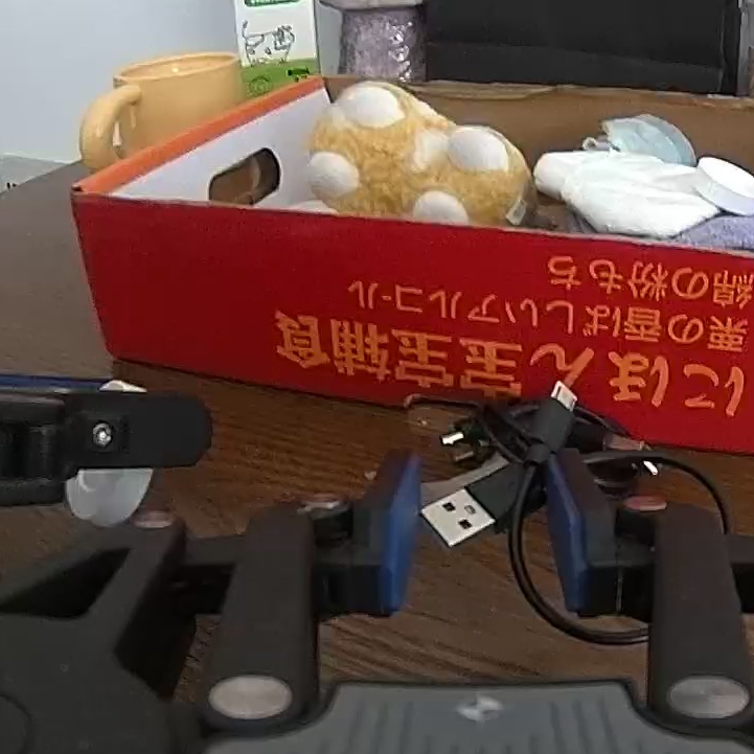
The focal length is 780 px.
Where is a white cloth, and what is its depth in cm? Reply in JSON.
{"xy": [623, 193], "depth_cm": 27.9}
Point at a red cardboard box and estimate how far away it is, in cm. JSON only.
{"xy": [704, 349], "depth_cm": 22.2}
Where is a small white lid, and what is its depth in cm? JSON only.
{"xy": [733, 188], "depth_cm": 28.5}
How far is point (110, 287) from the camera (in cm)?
27.3
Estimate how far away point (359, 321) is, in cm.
24.7
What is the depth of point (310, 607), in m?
0.071
